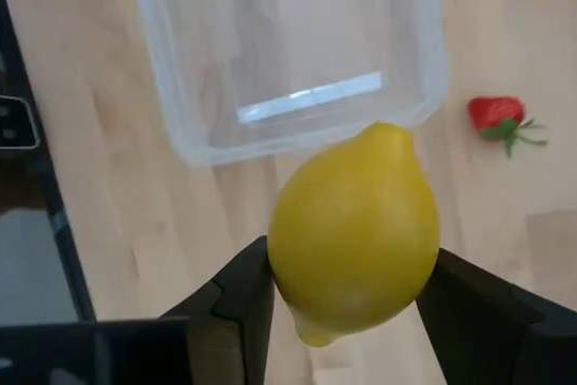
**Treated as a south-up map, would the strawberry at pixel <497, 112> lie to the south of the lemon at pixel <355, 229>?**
Yes.

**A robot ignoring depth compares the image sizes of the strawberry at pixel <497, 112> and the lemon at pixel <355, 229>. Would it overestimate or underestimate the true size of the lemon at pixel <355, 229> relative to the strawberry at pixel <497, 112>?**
Overestimate.

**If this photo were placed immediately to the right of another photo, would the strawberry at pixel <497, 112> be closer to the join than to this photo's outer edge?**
No.

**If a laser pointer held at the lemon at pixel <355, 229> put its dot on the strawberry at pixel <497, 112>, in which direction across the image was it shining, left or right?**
Right.

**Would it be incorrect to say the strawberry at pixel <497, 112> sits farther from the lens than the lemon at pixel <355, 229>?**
No.

